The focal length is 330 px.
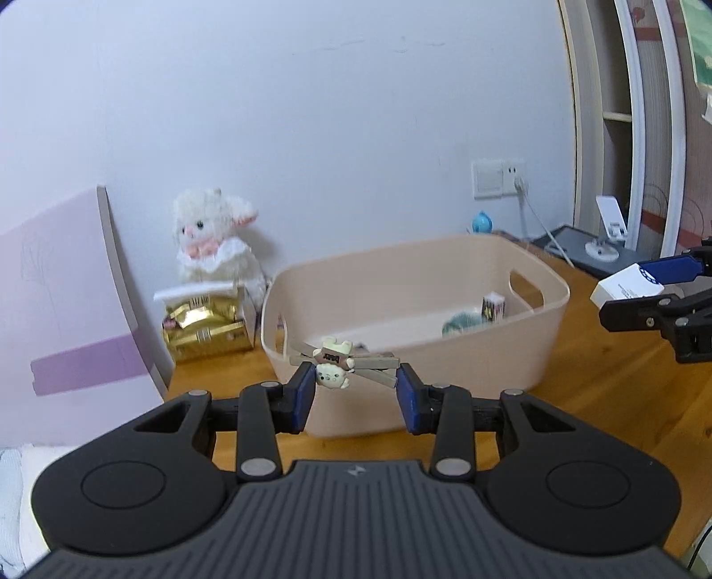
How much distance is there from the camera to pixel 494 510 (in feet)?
0.150

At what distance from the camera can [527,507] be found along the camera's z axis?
44 mm

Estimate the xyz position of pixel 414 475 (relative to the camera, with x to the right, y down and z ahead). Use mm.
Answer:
(11, 36, 58)

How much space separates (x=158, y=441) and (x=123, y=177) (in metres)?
0.643

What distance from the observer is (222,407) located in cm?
9.3

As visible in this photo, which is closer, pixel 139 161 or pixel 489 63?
pixel 139 161

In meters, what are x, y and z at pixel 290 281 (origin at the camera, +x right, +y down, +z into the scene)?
(-0.080, -0.011, 0.401)

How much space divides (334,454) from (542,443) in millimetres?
265

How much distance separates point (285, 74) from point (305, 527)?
65.2cm

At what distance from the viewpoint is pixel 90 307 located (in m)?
0.489

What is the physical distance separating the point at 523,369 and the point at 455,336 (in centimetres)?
10.2

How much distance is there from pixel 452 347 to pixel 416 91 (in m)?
0.569

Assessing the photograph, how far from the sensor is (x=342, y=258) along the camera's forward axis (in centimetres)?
41.5

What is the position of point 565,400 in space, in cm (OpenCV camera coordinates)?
(22.4, 11.8, 29.2)

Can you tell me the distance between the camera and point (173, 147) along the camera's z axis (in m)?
0.508

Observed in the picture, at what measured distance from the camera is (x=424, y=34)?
532 mm

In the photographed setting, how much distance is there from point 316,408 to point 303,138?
496 millimetres

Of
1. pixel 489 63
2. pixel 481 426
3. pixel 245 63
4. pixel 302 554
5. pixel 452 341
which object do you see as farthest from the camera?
pixel 489 63

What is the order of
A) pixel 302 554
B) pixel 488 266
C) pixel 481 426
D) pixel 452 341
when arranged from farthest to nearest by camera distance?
pixel 488 266 > pixel 452 341 > pixel 481 426 > pixel 302 554

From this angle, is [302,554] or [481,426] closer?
[302,554]

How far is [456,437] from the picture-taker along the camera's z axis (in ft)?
0.236

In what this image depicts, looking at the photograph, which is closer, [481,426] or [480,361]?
[481,426]

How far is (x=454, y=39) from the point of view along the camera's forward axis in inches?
21.62
